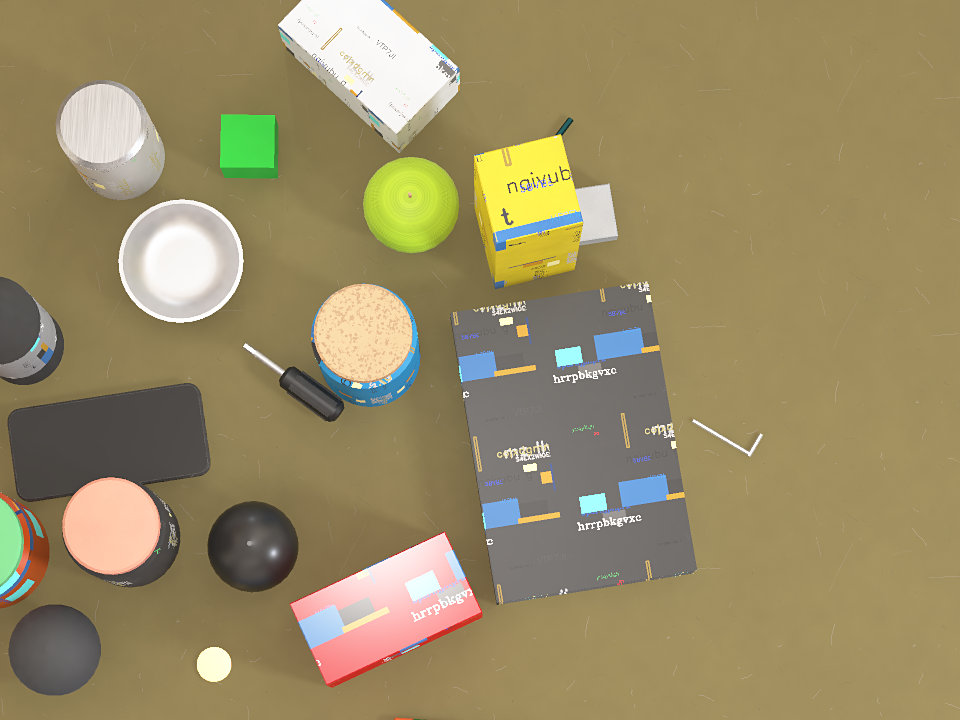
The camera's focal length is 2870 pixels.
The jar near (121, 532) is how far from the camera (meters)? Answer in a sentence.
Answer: Seen from the camera, the jar near (121, 532) lies at a depth of 2.01 m.
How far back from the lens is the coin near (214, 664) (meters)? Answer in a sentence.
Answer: The coin near (214, 664) sits 2.12 m from the camera.
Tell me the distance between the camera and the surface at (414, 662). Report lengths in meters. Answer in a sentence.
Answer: The scene depth at the surface at (414, 662) is 2.12 m.
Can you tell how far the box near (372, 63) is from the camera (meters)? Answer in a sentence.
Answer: The z-distance from the camera to the box near (372, 63) is 2.11 m.
